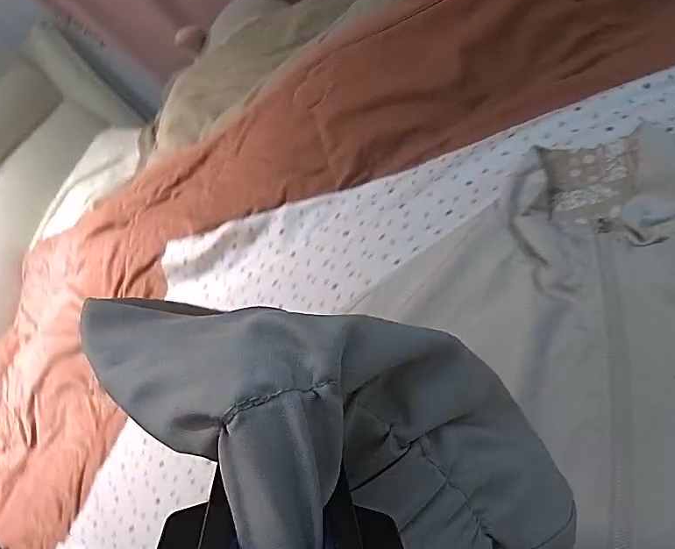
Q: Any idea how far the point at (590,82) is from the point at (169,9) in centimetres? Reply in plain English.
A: Straight line: 126.8 centimetres.
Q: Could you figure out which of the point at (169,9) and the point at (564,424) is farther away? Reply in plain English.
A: The point at (169,9) is further away.
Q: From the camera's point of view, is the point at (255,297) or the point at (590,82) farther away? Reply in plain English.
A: The point at (255,297), it's more distant.
